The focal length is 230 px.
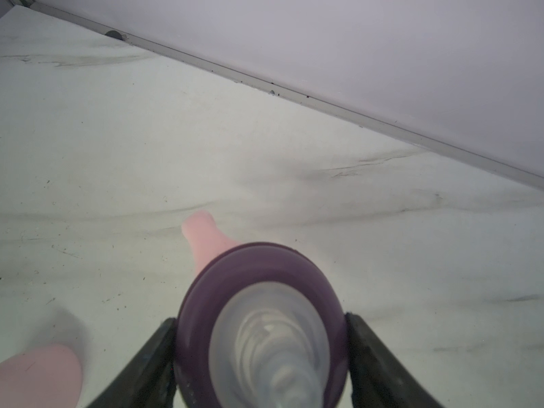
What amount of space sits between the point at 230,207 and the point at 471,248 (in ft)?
0.804

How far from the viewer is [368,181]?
26.1 centimetres

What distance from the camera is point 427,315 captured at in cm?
21.8

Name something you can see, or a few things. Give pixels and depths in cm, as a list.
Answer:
- purple collar (205, 318): 7.9 cm

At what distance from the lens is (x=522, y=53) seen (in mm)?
199

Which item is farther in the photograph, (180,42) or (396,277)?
(180,42)

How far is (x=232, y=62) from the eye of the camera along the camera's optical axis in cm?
33.1

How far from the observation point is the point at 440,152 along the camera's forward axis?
0.274 meters

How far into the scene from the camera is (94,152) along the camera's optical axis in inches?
10.73

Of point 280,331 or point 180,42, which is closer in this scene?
point 280,331

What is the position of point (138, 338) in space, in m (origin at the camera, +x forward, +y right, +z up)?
(0.209, -0.125, -0.117)

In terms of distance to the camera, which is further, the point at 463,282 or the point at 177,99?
the point at 177,99

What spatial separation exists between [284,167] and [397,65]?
15.4 centimetres

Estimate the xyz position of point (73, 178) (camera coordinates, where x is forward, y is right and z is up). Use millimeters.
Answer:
(261, -239, 29)

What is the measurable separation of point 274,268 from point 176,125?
0.262 meters

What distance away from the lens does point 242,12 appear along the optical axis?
0.263 m

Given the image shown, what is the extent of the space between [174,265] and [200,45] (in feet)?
0.973

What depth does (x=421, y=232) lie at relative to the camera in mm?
243
